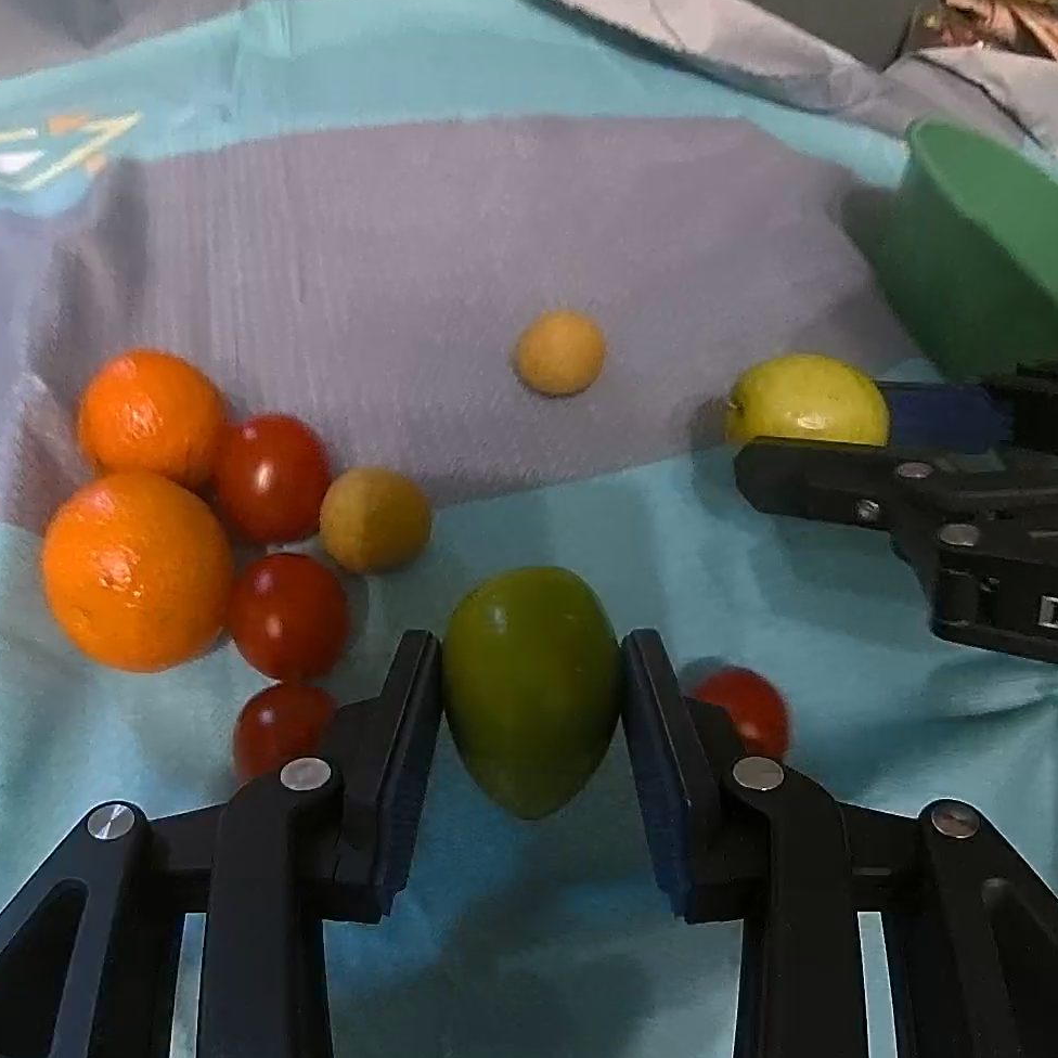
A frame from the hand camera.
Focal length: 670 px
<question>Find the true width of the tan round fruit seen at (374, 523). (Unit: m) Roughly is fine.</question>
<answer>0.03 metres.</answer>
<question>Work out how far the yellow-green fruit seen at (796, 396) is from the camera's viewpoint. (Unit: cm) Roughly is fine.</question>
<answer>16 centimetres.</answer>
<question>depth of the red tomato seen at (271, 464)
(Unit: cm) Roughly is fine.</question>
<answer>15 centimetres.</answer>
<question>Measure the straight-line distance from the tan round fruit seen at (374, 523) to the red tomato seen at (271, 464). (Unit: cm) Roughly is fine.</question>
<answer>3 centimetres.</answer>
